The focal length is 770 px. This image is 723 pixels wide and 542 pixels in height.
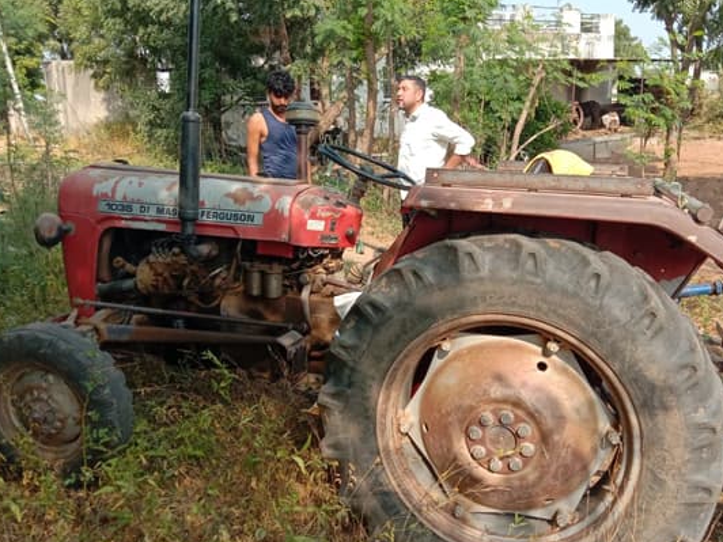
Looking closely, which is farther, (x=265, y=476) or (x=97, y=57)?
(x=97, y=57)

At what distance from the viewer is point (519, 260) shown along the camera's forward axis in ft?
7.76

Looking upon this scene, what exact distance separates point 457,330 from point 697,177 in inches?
562

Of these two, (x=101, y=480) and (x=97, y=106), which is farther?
(x=97, y=106)

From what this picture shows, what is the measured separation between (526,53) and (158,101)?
10175 mm

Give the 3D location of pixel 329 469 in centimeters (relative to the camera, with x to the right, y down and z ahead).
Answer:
(-12, 75, 290)

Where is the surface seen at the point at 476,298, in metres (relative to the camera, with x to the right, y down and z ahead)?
(0.36, 0.08, 2.39)

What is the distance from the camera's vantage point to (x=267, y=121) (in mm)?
4737

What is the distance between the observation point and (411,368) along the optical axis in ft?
8.40

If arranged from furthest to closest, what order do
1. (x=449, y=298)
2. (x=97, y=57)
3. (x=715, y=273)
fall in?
(x=97, y=57) > (x=715, y=273) > (x=449, y=298)

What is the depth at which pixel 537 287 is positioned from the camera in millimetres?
2340

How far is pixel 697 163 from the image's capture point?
57.9 feet

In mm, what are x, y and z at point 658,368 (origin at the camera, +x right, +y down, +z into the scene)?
(874, 288, 2256)

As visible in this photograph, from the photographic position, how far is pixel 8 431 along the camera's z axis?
10.1ft

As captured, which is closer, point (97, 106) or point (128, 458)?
point (128, 458)

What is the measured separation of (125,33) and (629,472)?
17.2 meters

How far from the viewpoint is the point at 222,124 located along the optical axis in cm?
1590

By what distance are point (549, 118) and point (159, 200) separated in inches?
412

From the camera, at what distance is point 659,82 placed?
7835 mm

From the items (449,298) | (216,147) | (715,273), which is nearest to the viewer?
(449,298)

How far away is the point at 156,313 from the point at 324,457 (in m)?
1.18

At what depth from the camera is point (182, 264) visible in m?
3.40

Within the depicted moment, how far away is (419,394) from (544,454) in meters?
0.45
